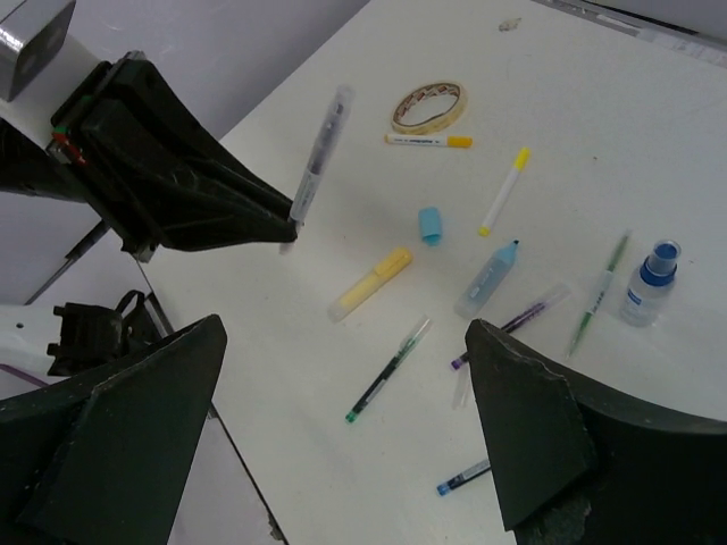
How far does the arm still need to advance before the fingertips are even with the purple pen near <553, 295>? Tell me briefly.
I'd say 19.6 centimeters.
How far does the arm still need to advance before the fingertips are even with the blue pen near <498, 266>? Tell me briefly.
I'd say 23.4 centimeters.
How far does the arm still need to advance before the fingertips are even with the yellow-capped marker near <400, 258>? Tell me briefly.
I'd say 27.0 centimeters.
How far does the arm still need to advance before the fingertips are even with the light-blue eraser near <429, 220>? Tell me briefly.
I'd say 30.7 centimeters.
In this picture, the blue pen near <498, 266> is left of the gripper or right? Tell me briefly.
Easy: right.
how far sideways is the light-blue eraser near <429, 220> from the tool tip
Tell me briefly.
Best guess: 8.3 centimeters right.
